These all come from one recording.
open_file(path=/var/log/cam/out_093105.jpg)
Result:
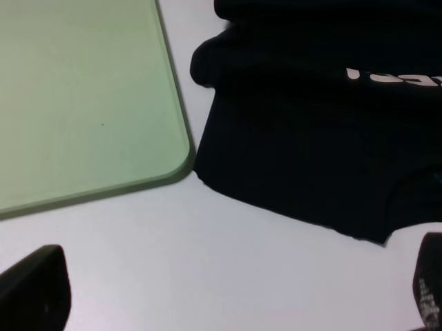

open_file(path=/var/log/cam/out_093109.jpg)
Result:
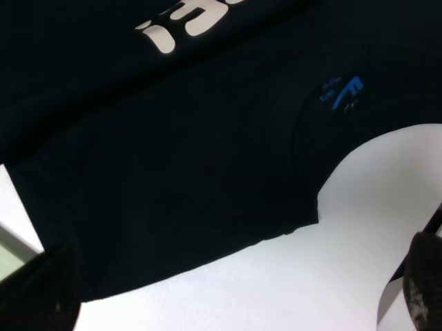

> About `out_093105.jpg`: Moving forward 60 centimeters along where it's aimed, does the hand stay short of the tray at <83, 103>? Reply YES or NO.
NO
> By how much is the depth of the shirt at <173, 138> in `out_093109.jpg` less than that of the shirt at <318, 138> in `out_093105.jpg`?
11.1 centimeters
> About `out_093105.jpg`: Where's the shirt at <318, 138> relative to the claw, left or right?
Right
